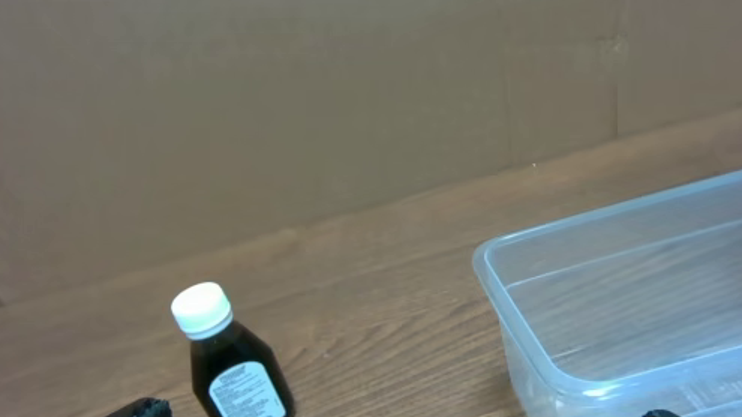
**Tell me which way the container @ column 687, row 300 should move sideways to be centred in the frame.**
Left

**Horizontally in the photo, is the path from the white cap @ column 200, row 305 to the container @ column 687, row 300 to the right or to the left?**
Right

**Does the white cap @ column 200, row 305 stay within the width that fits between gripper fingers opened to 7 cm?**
Yes

